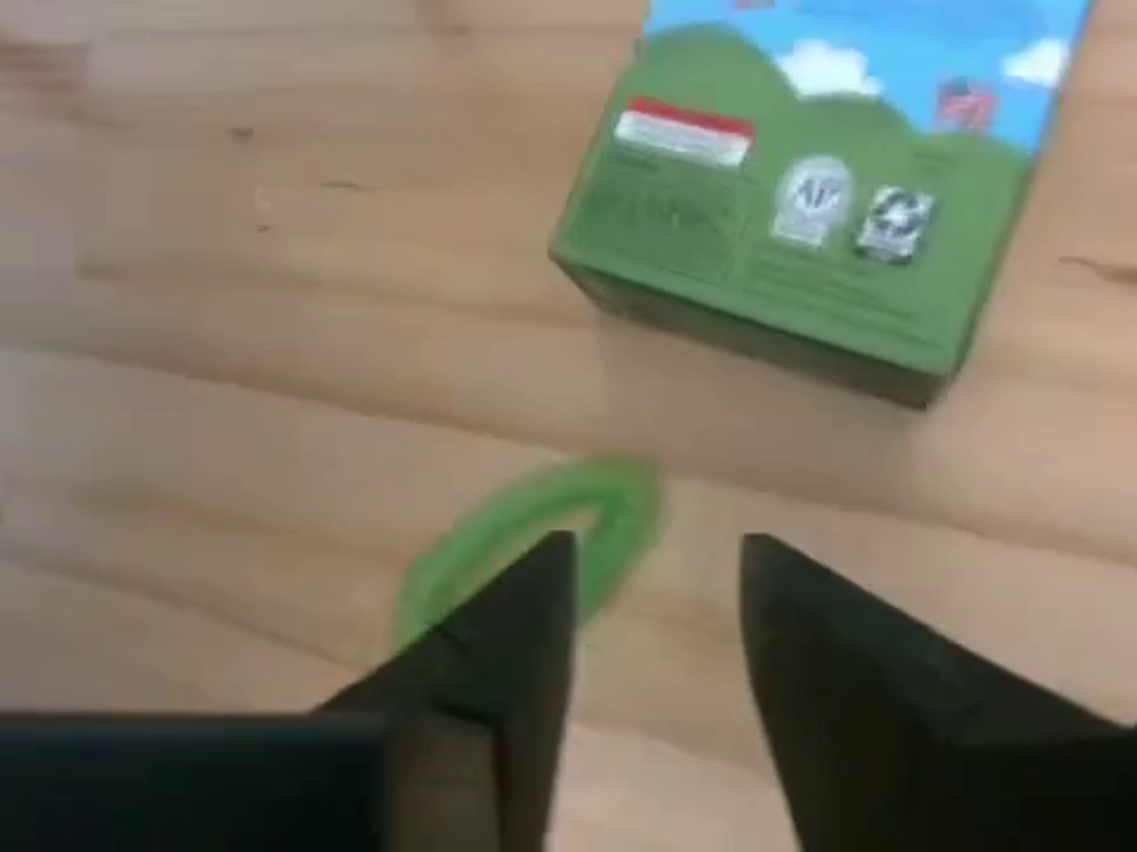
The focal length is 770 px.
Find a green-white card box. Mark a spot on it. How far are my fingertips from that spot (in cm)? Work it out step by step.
Where the fingertips would meet: at (672, 561), depth ~ 10.9 cm
Green-white card box: at (808, 202), depth ~ 12.8 cm
Forward = object depth - fingertip depth = 12.8 - 10.9 = 1.9 cm
Right of the fingertips ~ 2.5 cm
Down from the fingertips ~ -5.7 cm
Straight-line distance = sqrt(forward**2 + right**2 + down**2) = sqrt(1.9**2 + 2.5**2 + (-5.7)**2) = 6.5 cm
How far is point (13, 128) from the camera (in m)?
0.232
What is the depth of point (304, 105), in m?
0.201
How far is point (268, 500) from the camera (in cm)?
18.3
